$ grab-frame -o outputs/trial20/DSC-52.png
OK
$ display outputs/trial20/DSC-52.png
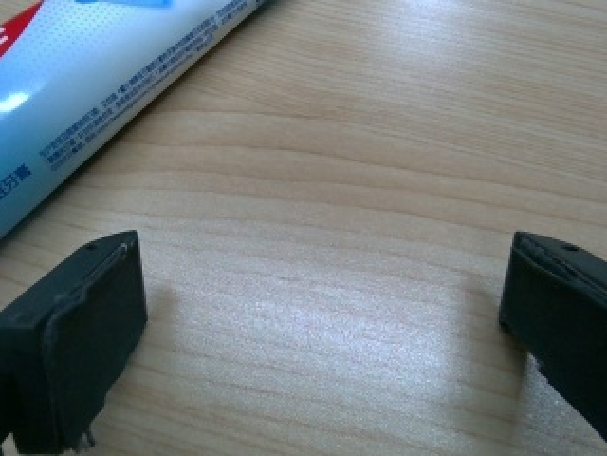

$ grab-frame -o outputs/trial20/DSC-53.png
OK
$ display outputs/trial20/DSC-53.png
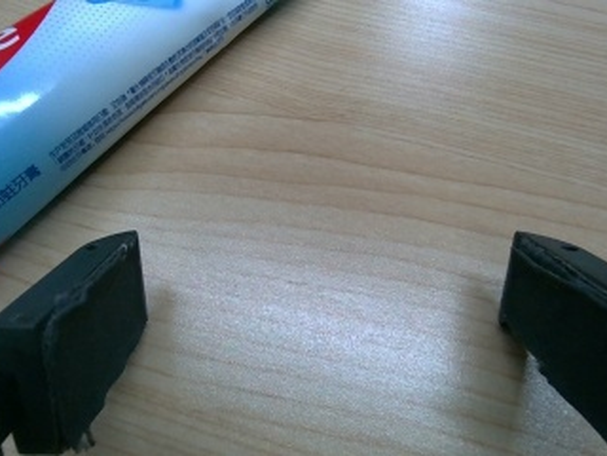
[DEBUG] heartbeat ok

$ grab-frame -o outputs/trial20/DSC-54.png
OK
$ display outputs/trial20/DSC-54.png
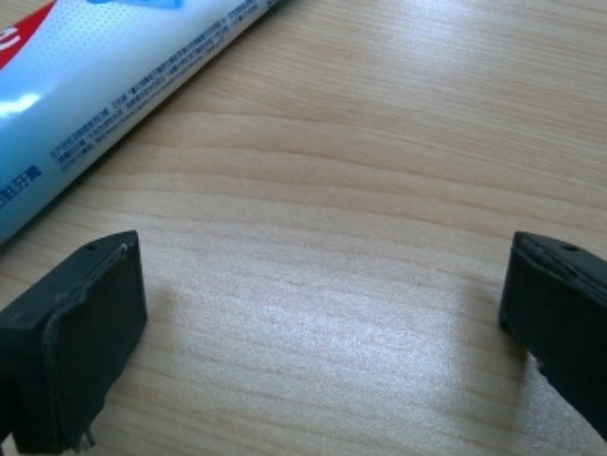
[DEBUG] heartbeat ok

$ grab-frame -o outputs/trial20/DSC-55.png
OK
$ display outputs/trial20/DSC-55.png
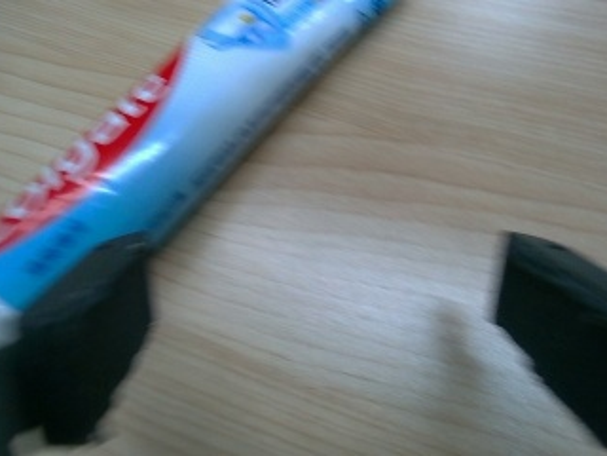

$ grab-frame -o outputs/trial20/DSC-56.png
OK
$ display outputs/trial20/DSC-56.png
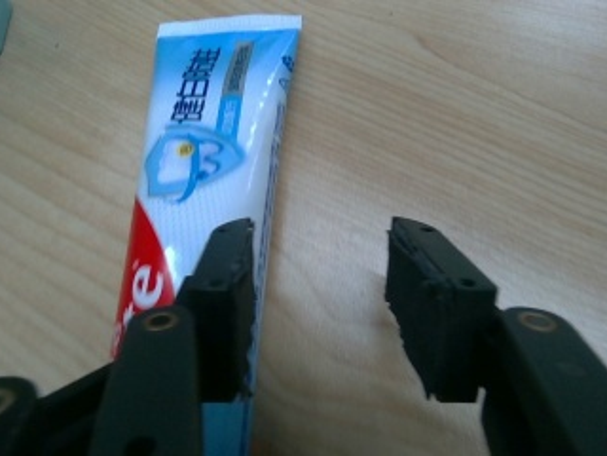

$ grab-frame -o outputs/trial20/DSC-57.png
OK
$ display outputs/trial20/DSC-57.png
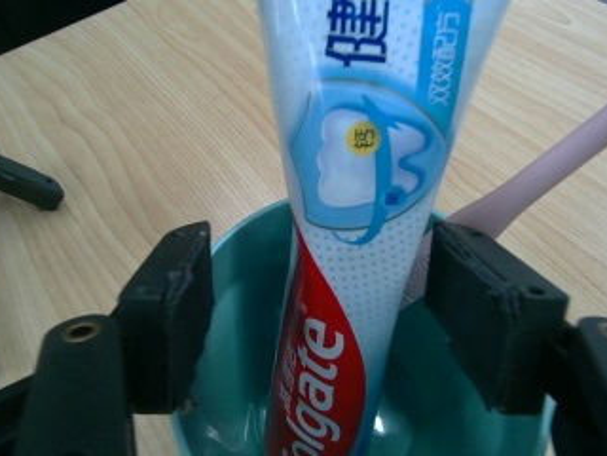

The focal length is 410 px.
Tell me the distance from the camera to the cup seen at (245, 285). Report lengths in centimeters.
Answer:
Approximately 13.0 cm.
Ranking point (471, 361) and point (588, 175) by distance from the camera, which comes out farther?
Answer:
Point (588, 175).
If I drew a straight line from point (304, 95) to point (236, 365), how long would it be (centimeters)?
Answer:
Approximately 9.8 cm.
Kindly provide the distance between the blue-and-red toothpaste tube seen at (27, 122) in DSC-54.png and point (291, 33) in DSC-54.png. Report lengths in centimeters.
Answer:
Approximately 9.5 cm.
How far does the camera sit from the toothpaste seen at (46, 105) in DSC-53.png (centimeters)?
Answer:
Approximately 9.7 cm.
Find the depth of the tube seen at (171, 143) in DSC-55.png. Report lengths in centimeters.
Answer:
Approximately 12.1 cm.
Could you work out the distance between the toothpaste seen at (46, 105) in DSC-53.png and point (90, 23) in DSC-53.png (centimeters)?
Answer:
Approximately 2.8 cm.
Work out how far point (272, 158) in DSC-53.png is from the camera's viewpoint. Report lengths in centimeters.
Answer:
Approximately 12.5 cm.
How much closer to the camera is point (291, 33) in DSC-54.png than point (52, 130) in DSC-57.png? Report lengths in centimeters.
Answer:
13.9 cm.
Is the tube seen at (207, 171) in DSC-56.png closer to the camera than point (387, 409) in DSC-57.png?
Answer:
Yes.
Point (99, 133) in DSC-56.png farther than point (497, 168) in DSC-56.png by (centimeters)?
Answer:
Approximately 2.2 cm.
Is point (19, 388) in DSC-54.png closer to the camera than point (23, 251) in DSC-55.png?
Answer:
Yes.
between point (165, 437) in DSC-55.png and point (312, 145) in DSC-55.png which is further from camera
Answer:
Point (312, 145) in DSC-55.png.
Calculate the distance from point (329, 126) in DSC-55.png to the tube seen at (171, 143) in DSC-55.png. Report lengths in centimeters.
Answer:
Approximately 6.1 cm.
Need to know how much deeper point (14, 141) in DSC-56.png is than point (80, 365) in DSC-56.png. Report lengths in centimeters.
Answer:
Approximately 3.3 cm.
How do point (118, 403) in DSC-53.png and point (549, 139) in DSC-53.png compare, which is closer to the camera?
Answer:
Point (118, 403) in DSC-53.png.
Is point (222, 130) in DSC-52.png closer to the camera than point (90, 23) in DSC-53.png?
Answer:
No.
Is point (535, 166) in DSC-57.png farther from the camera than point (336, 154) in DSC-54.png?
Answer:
No.
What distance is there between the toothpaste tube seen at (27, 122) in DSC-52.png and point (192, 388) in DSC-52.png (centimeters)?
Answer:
Approximately 7.4 cm.
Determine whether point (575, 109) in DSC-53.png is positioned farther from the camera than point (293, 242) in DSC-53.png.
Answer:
Yes.
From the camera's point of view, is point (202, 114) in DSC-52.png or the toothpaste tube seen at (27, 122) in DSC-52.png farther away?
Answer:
Point (202, 114) in DSC-52.png.
